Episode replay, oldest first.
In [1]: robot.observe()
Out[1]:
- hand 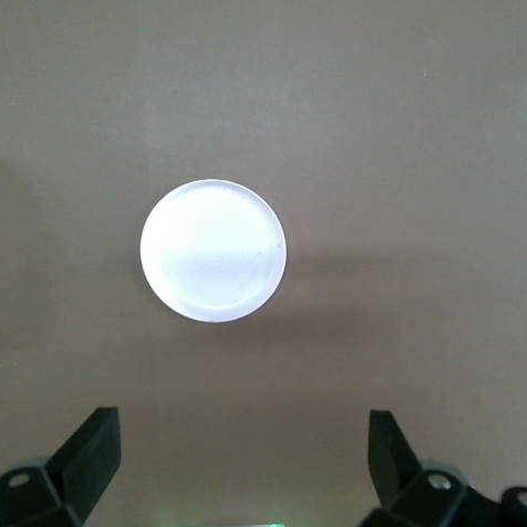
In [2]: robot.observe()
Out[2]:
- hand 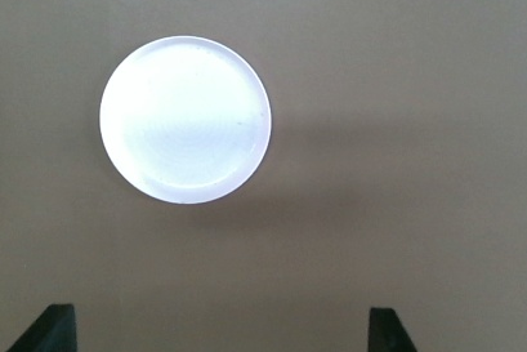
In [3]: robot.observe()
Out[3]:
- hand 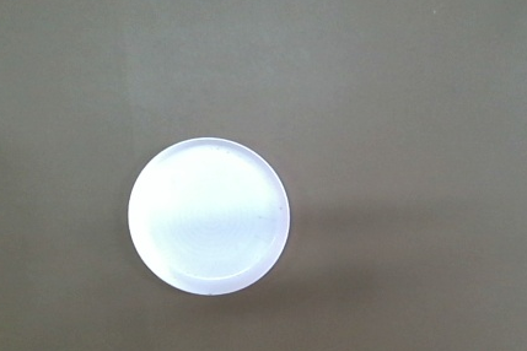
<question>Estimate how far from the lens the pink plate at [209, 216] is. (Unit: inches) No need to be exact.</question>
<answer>22 inches.</answer>
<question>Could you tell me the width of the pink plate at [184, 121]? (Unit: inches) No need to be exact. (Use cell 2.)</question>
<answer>7 inches.</answer>
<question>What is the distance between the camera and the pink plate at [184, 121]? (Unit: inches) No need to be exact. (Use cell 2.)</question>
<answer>22 inches.</answer>
